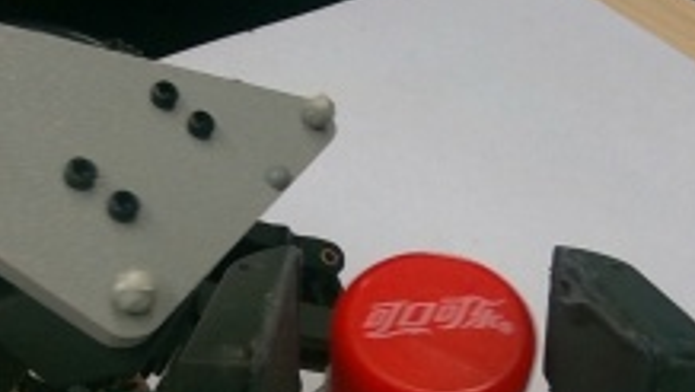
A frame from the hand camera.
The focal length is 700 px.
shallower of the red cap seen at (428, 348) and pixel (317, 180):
The red cap seen at (428, 348)
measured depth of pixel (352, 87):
46.3 centimeters
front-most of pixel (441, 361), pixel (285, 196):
Pixel (441, 361)
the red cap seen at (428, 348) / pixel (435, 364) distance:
0.3 centimeters
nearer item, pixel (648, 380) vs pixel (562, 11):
Pixel (648, 380)
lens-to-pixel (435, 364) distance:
8.8 centimeters
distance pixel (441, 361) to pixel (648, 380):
2.7 centimeters
